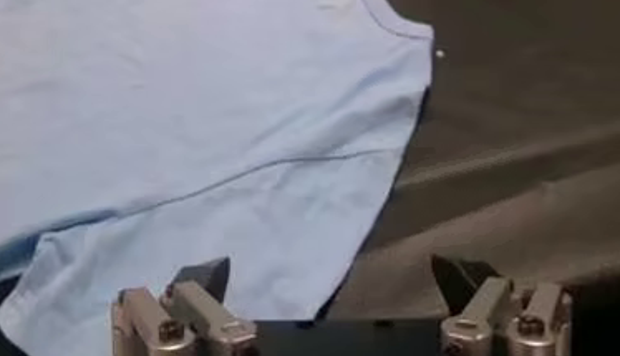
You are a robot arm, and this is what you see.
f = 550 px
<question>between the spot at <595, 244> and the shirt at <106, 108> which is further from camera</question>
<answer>The more distant is the shirt at <106, 108>.</answer>
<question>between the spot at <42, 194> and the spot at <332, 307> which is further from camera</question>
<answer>The more distant is the spot at <42, 194>.</answer>
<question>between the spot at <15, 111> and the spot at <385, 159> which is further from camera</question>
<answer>The more distant is the spot at <15, 111>.</answer>
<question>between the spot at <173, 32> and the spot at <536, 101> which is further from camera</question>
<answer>The more distant is the spot at <173, 32>.</answer>
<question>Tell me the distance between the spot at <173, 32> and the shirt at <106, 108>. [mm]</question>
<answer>Just about 93 mm.</answer>
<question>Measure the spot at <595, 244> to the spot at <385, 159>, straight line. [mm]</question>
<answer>Estimated: 117 mm.</answer>
